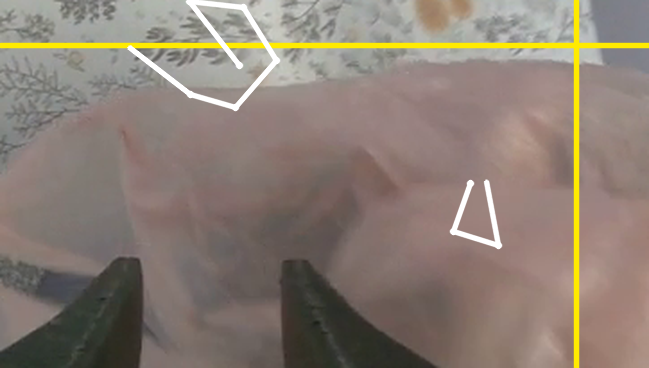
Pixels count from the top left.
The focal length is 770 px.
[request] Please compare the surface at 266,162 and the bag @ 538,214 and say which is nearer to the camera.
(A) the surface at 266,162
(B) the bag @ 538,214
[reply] B
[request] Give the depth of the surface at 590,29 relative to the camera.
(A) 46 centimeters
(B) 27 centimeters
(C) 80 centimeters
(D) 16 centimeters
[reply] C
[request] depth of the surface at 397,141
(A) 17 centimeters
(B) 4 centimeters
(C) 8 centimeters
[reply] A
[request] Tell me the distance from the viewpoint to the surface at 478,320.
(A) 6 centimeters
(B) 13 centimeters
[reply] B
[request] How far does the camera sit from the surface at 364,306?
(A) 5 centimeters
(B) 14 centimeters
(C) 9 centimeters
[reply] B
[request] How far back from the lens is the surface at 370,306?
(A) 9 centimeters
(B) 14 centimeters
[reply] B
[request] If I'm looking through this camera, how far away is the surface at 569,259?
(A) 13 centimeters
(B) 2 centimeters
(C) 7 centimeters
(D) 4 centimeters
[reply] A
